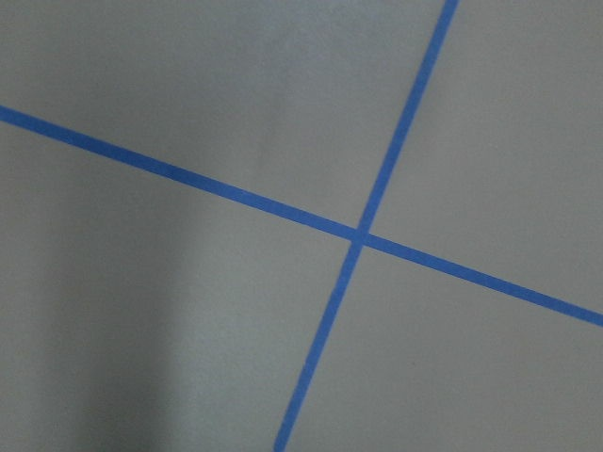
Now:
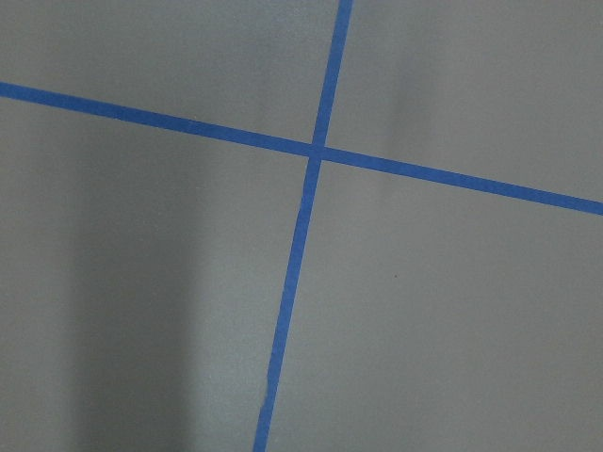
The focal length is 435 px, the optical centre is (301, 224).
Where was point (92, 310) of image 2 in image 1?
[114, 360]
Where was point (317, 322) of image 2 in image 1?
[331, 399]
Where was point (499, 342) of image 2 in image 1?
[499, 438]
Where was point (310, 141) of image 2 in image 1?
[355, 226]
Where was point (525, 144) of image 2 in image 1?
[554, 257]
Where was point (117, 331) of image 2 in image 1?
[134, 384]
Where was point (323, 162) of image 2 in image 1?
[365, 248]
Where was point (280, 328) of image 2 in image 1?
[295, 400]
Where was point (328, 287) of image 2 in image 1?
[348, 367]
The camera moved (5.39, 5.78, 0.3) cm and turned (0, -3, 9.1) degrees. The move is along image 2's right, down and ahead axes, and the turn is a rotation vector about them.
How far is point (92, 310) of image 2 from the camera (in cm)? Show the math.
In image 1: (114, 360)
Lens distortion: small
With the camera's turn undone = (114, 360) rotated by (0, 3, -9.1) degrees = (163, 383)
Shift in y = 383 − 310 = 73 px
Pixels from centre = 383 − 224 = 159 px
Depth = (focal length × move down − pixels from centre × move ahead) / shift = (435 × 5.78 − 159 × 0.3) / 73 = (2514.3 − 47.7) / 73 = 2466.6 / 73 = 33.8 cm
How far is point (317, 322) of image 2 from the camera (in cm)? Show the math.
In image 1: (331, 399)
Lens distortion: small
With the camera's turn undone = (331, 399) rotated by (0, 3, -9.1) degrees = (381, 391)
Shift in y = 391 − 322 = 69 px
Pixels from centre = 391 − 224 = 167 px
Depth = (focal length × move down − pixels from centre × move ahead) / shift = (435 × 5.78 − 167 × 0.3) / 69 = (2514.3 − 50.1) / 69 = 2464.2 / 69 = 35.7 cm
